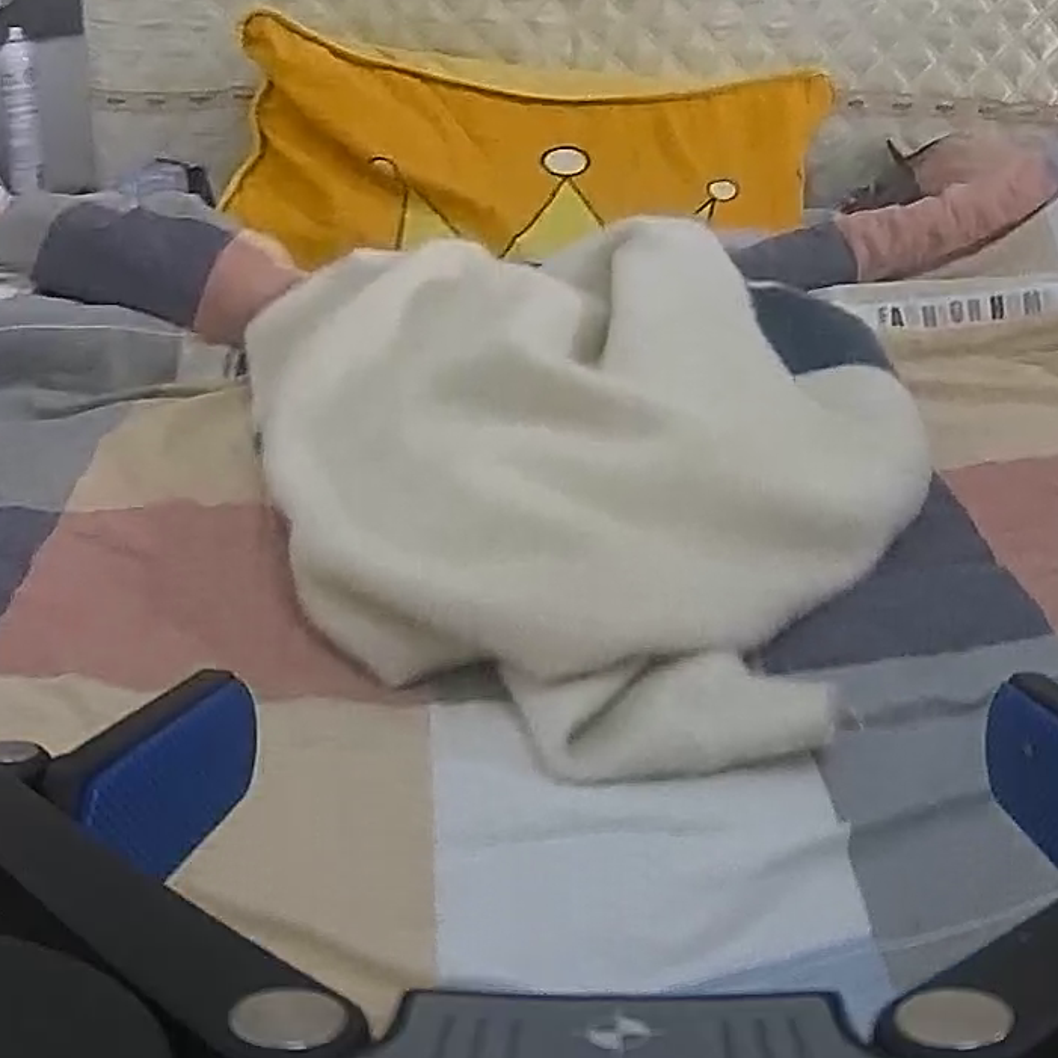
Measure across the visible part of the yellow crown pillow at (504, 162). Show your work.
True size ≈ 59.5 cm
Edges: (254, 134), (803, 196)
Size in the image = √((803 - 254)² + (196 - 134)²) = 552 px
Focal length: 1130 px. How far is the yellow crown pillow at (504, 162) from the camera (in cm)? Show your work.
Distance from the camera = focal length · true size / size in the image = 1130 · 59.5 / 552 = 121.8 cm
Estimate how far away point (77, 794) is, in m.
0.095
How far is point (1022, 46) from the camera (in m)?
1.303
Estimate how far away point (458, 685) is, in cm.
53.4
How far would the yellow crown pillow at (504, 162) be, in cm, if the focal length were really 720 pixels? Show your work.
Distance from the camera = focal length · true size / size in the image = 720 · 59.5 / 552 = 77.6 cm
